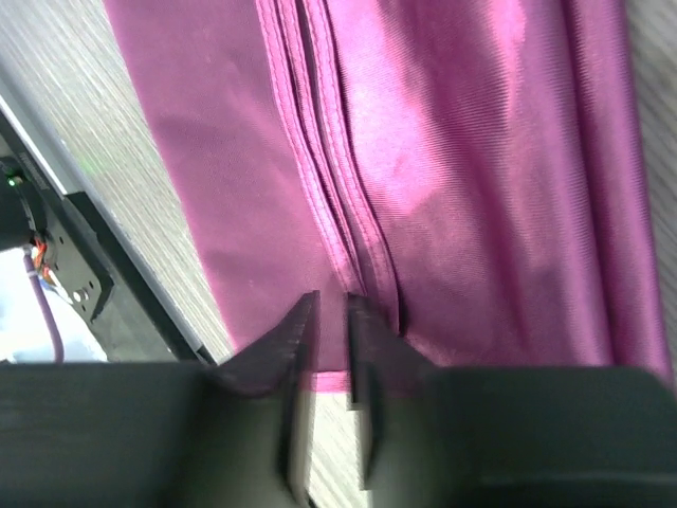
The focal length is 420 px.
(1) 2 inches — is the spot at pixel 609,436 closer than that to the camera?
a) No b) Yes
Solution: b) Yes
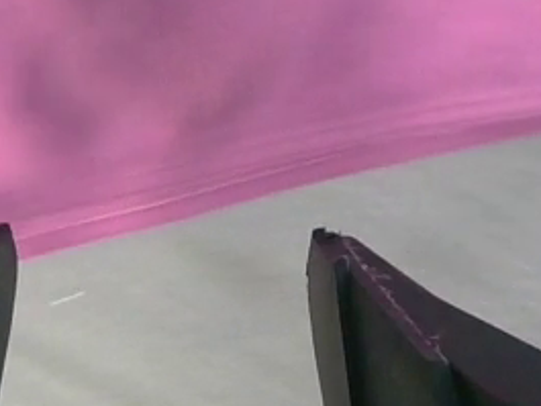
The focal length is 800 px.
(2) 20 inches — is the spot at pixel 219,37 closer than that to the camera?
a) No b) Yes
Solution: b) Yes
